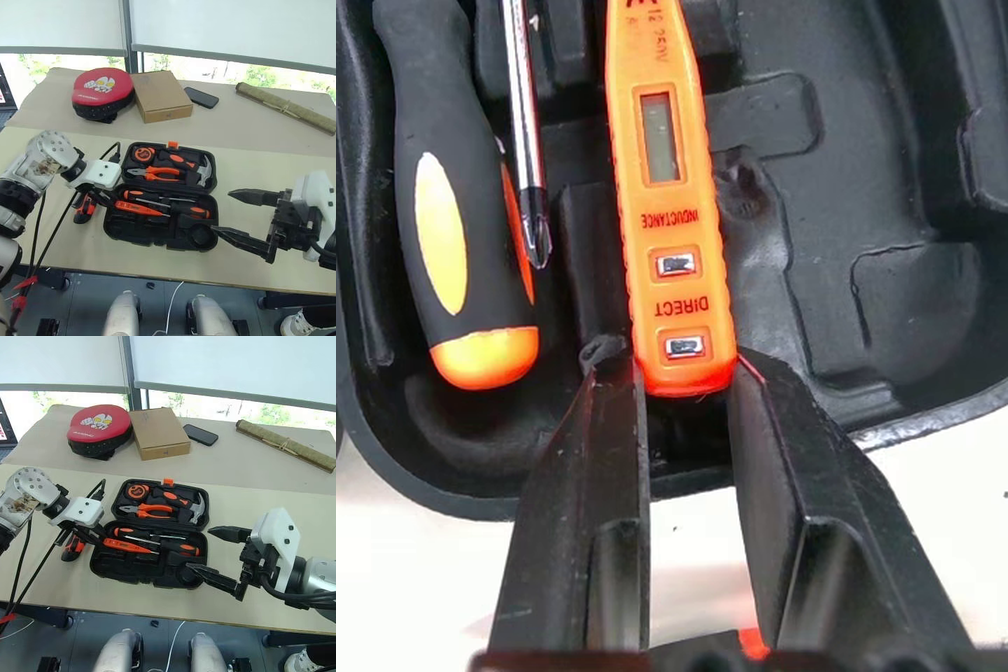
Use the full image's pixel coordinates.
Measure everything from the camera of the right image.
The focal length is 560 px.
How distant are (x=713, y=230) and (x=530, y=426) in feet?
0.169

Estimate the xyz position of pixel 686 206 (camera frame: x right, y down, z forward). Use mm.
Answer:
(3, -22, 96)

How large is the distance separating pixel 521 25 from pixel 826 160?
2.70 inches

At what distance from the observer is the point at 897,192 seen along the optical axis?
0.399 ft

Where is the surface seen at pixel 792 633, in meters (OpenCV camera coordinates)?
(0.015, 0.037, 0.068)

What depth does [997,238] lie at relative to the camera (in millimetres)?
113

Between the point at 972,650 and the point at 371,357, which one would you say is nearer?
the point at 972,650

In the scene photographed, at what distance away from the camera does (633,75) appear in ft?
0.328

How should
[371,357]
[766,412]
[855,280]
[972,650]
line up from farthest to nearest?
[855,280] > [371,357] > [766,412] > [972,650]

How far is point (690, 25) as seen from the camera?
0.111 metres

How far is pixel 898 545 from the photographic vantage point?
0.060m

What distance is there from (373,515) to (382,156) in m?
0.076

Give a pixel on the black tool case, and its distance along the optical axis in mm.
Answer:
[917,211], 120 mm

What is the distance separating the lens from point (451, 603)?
11.4 cm

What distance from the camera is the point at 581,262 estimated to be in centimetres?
10.8

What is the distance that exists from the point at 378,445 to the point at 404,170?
51mm

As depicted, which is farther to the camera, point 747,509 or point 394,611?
point 394,611

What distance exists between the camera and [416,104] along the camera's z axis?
10.3cm
